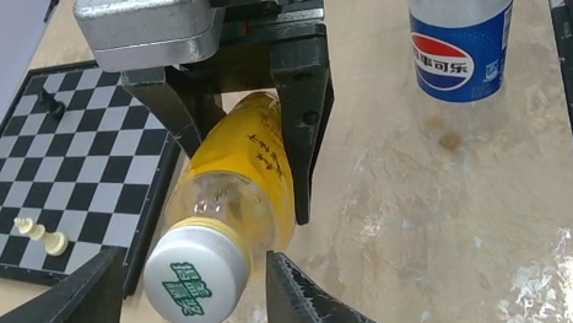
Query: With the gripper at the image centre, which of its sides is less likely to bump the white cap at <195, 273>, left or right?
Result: right
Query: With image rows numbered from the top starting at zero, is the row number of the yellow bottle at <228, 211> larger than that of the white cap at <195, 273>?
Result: no
